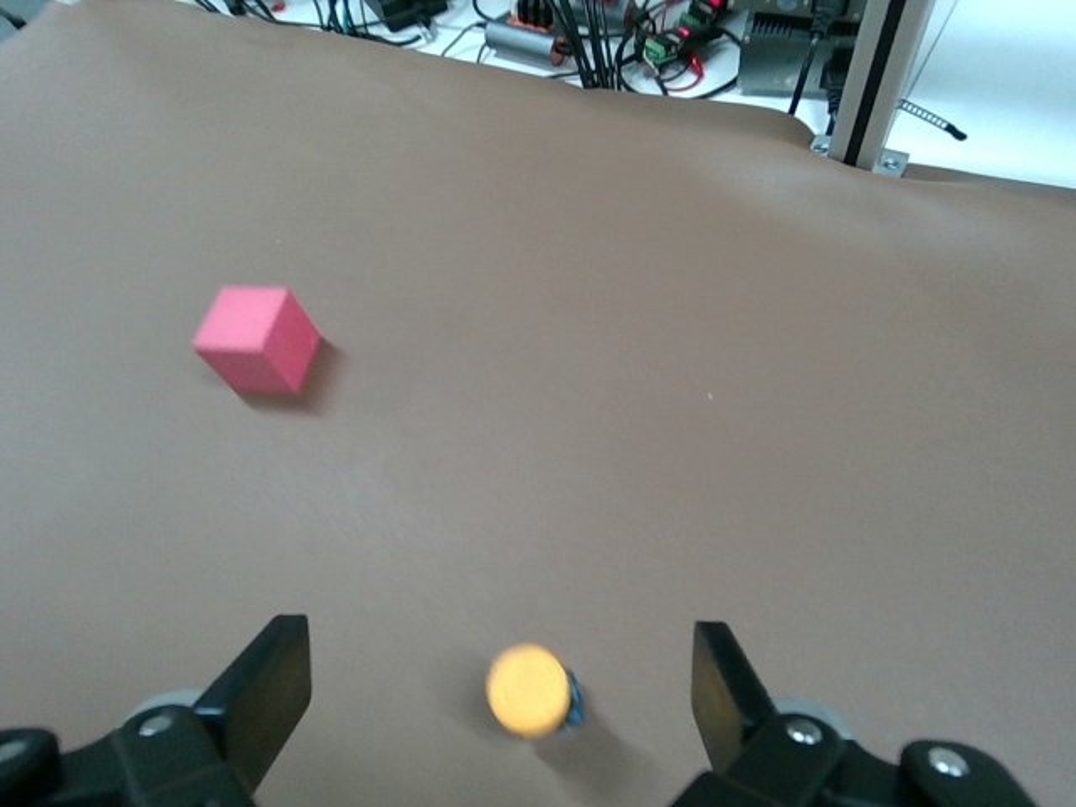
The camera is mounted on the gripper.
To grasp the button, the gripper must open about 4.2 cm.
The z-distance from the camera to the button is 30.3 cm.
